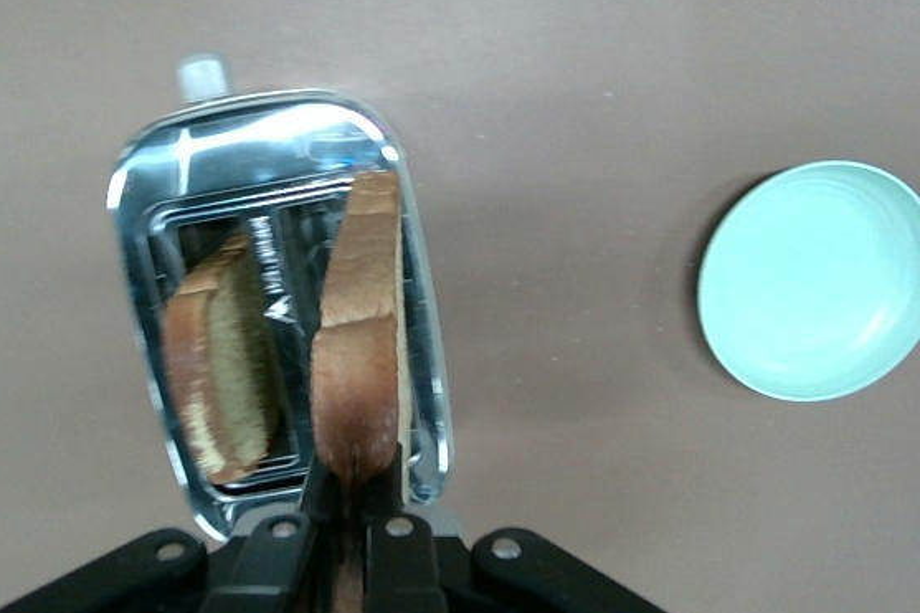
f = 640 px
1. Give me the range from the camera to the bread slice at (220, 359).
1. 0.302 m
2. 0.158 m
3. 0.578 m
1.
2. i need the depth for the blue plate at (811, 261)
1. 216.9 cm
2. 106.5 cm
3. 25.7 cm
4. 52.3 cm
4.
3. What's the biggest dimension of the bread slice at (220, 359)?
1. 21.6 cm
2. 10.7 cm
2.
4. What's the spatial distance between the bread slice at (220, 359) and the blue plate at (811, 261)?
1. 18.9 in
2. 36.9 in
1.
